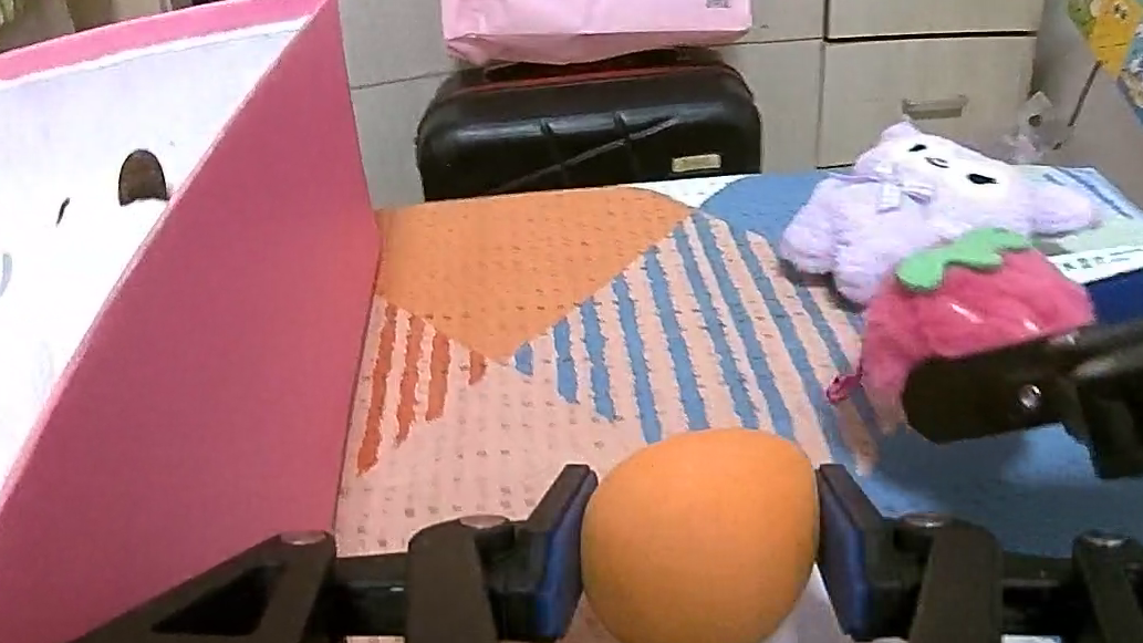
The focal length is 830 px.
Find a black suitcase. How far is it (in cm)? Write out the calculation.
Position in the image: (646, 115)
Endpoints: (416, 138), (756, 107)
Apparent span = sqrt((756 - 416)^2 + (138 - 107)^2) = 341 px
Physical span ≈ 34.1 cm
Depth = focal length * physical span / apparent span = 830 * 34.1 / 341 = 83.0 cm
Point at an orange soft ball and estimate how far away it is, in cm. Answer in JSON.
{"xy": [702, 529], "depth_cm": 12.3}
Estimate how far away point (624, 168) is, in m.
0.802
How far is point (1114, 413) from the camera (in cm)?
11.4
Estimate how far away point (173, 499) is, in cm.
10.7
